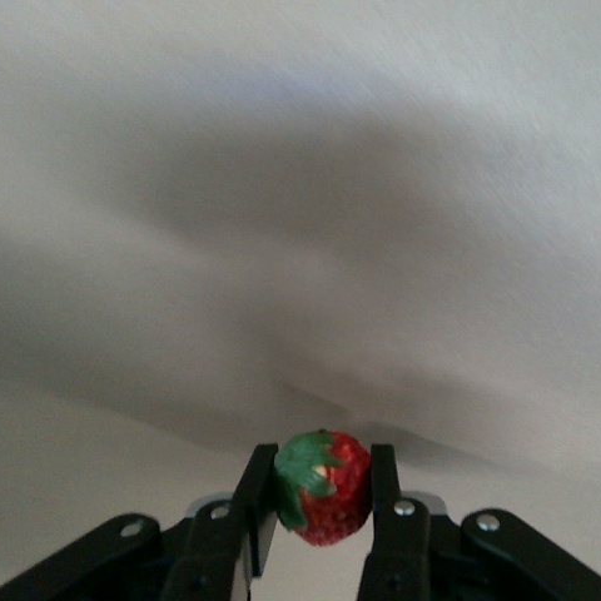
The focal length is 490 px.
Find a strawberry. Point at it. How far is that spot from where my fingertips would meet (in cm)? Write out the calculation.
Where the fingertips would meet: at (325, 478), depth ~ 16.4 cm
Strawberry: at (322, 468), depth ~ 12.9 cm
Ahead = object depth - fingertip depth = 12.9 - 16.4 = -3.5 cm
Right of the fingertips ~ 0.1 cm
Down from the fingertips ~ -1.5 cm
Distance = sqrt(ahead**2 + right**2 + down**2) = sqrt((-3.5)**2 + 0.1**2 + (-1.5)**2) = 3.8 cm
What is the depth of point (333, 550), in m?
0.180
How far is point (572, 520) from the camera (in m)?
0.171
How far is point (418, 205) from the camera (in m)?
0.143
